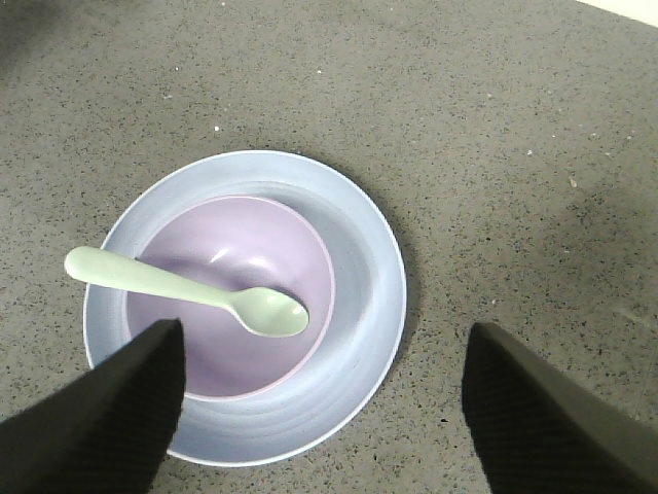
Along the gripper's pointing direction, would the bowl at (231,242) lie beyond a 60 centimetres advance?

no

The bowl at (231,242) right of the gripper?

no

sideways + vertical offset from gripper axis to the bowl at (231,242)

6.9 centimetres to the left, 7.1 centimetres down

